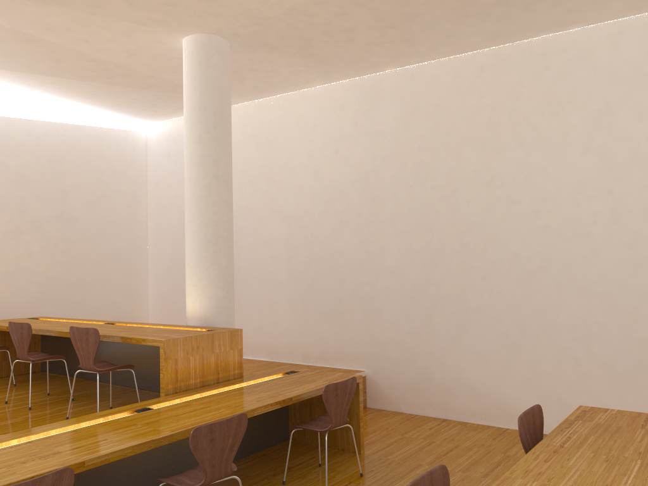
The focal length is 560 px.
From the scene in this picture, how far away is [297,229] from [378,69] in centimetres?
196

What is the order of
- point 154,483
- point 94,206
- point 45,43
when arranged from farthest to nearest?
1. point 94,206
2. point 45,43
3. point 154,483

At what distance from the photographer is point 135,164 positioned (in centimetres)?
800

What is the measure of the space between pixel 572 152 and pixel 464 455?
8.58 ft

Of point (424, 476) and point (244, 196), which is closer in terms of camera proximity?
point (424, 476)

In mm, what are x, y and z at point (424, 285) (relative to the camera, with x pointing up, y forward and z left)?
(-416, 5471, -984)

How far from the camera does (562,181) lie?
474 centimetres

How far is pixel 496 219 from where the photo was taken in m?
5.07

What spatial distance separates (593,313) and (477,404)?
4.36ft

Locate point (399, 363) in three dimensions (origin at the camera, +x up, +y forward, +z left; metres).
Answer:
(-1.21, 5.62, -0.76)

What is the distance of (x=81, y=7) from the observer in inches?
177

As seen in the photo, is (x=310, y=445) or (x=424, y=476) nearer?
(x=424, y=476)

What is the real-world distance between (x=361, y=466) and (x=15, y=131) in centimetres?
557

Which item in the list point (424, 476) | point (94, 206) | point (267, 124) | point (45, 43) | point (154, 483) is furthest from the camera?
point (94, 206)

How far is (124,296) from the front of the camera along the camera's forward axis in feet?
25.4

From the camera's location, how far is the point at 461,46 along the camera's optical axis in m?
5.12

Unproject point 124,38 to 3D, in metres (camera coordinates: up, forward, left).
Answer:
(1.85, 5.08, 1.80)

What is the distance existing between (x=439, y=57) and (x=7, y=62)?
4285 mm

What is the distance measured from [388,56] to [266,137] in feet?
6.47

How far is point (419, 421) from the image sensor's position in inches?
206

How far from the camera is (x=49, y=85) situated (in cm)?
633

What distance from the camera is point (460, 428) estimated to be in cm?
500

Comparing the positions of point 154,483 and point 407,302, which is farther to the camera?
point 407,302
